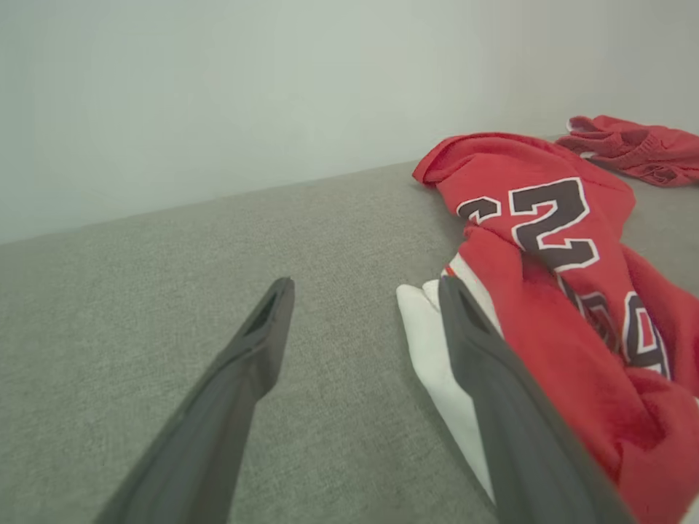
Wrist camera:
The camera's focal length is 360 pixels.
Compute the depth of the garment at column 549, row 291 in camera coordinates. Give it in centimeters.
17.8 cm
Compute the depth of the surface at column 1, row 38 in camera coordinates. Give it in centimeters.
34.2 cm
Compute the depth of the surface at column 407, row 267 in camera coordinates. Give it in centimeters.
24.7 cm
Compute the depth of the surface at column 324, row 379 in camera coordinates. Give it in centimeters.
17.3 cm
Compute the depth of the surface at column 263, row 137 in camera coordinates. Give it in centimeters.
50.2 cm
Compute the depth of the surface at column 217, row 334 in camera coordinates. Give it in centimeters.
19.5 cm
